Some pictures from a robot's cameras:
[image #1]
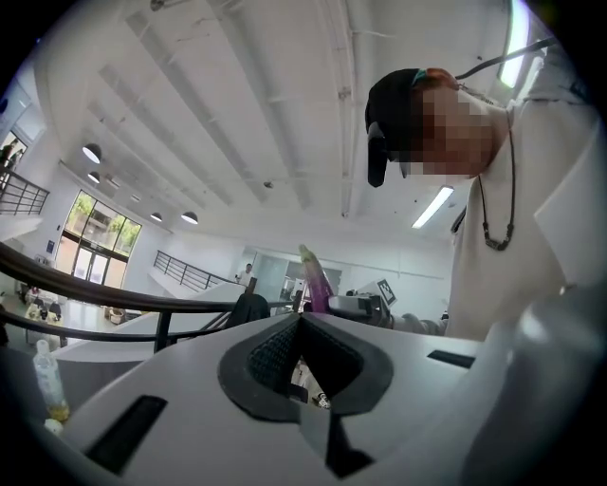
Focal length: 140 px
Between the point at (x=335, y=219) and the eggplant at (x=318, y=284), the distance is 12.6ft.
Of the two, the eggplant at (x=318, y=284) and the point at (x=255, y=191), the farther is the point at (x=255, y=191).
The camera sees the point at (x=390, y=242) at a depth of 10.6ft.
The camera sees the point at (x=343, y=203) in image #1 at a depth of 10.3ft.
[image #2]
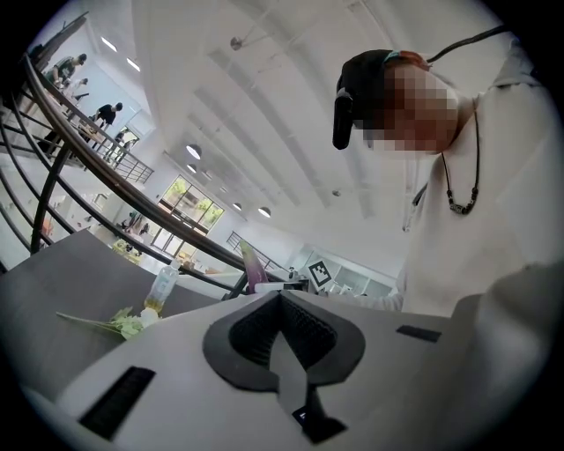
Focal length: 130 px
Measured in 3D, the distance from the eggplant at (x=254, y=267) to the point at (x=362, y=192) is 11.5ft.
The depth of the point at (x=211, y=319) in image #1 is 7.4ft.
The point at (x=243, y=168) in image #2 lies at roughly 16.0ft from the camera.
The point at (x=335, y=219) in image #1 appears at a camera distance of 12.7ft.
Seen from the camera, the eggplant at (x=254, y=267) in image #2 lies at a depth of 0.9ft.
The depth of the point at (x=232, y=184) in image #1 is 12.3ft.
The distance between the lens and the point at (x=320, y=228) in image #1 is 13.0ft.
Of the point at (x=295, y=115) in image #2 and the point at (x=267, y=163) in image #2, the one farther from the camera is the point at (x=267, y=163) in image #2.
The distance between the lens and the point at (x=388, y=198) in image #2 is 8.3ft.
